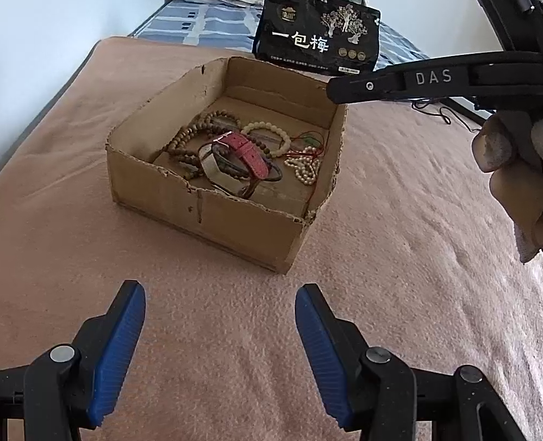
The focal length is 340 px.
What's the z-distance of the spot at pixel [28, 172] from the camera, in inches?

About 10.5 in

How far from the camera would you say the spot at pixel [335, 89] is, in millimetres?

About 215 mm

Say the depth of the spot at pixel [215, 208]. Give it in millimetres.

About 225 mm

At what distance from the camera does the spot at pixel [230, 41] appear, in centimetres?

About 65.2 cm

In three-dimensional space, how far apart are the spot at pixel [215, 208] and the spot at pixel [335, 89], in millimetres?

About 116 mm

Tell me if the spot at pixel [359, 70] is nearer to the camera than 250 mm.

No

